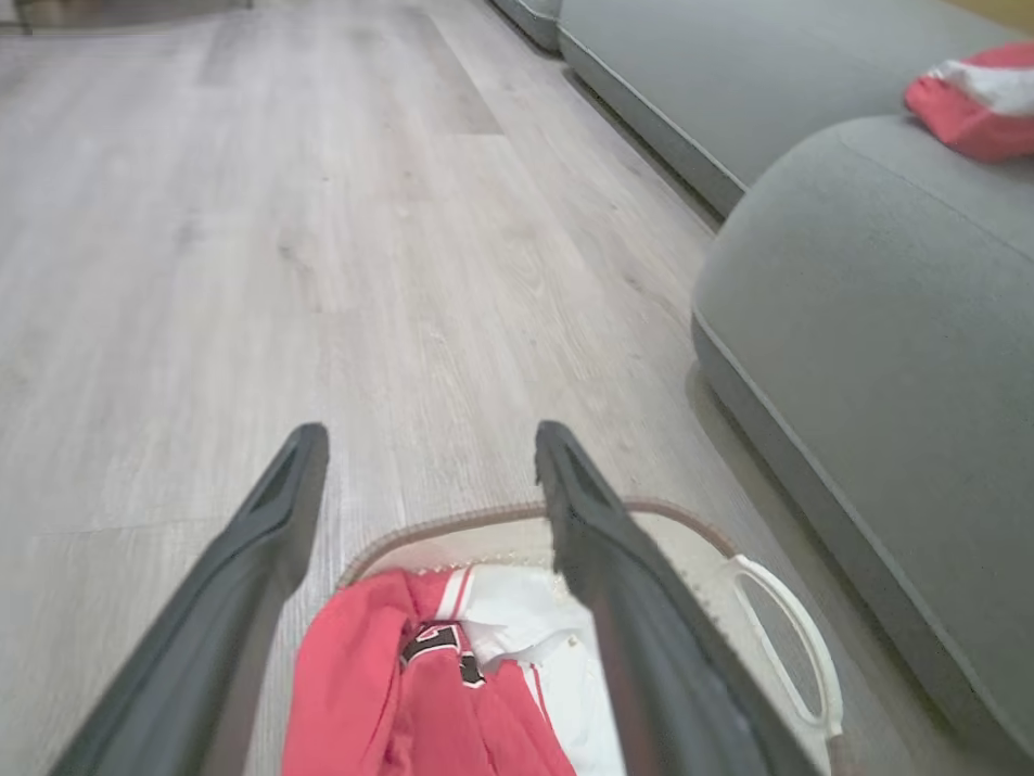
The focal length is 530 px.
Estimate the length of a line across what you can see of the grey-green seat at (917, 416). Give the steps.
Actual size ≈ 46.5 cm
Opposite edges: (917, 127), (917, 683)
Size in pixels = 683 − 127 = 556 px
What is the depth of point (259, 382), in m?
0.659
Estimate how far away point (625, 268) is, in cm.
88.5
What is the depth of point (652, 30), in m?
1.089
